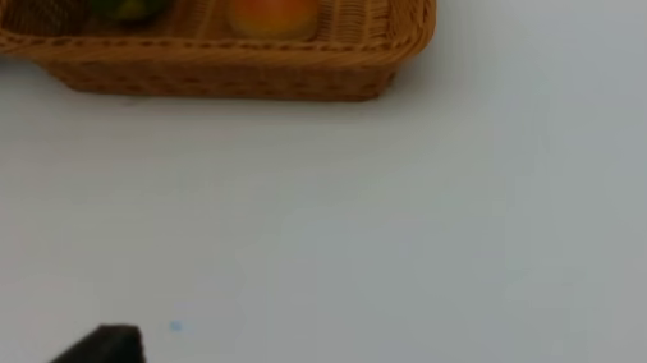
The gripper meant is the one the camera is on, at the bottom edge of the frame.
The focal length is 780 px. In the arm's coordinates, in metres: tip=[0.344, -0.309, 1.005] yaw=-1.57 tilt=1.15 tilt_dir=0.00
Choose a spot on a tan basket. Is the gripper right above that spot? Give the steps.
Tan basket: at (246, 65)
Going straight down, the gripper lands: below the image
Offset right in the image ≈ -0.093 m
Offset up in the image ≈ 0.331 m
Image right, in the arm's axes = (cos(yaw), sin(yaw)) = (cos(-1.57), sin(-1.57)) = (0.001, -1.000)
Image up, in the arm's axes = (-sin(yaw), cos(yaw)) = (1.000, 0.001)
Move = offset right * image right + offset up * image up = -0.093 * (0.001, -1.000) + 0.331 * (1.000, 0.001) = (0.331, 0.093) m
New position = tip + move = (0.344, -0.309) + (0.331, 0.093) = (0.675, -0.216) m
Distance to move = sqrt(0.331^2 + 0.093^2) = 0.344 m
Lined up (within 0.02 m)? 0.344 >= 0.02, so no
